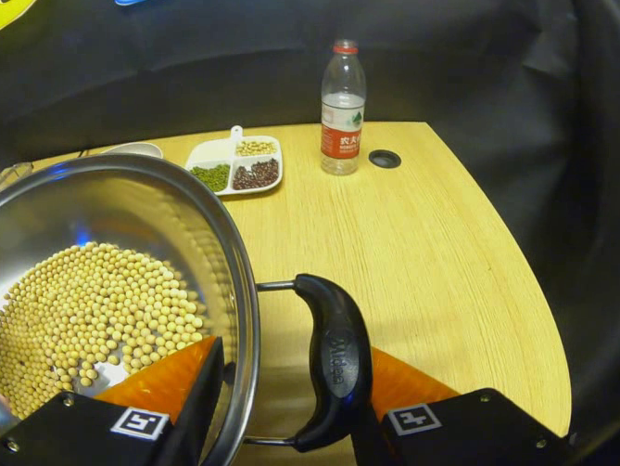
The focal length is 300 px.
### Next: point (364, 379) or point (78, 268), which is closer to the camera? Reply in plain English.
Of the two, point (364, 379) and point (78, 268), the one nearest the camera is point (364, 379).

